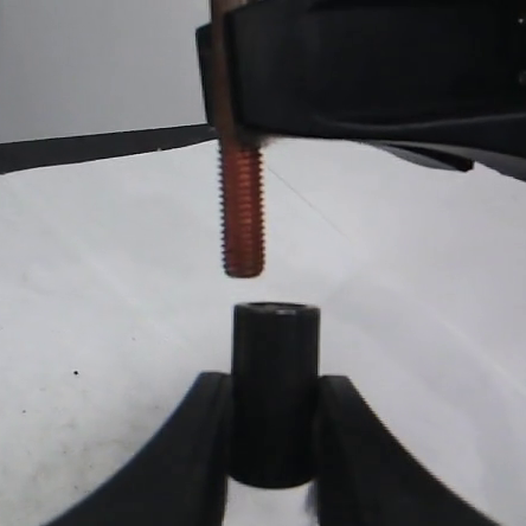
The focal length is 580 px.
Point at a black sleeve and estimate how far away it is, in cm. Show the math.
Position in the image: (276, 345)
Endpoints: (270, 488), (277, 303)
Span in pixels = √((277 − 270)² + (488 − 303)²) = 185 px
True span ≈ 3.4 cm
Distance = focal length × true span / span in pixels = 580 × 3.4 / 185 = 10.7 cm
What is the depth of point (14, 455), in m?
0.378
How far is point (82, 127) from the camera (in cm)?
102.8
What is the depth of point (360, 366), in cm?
61.4
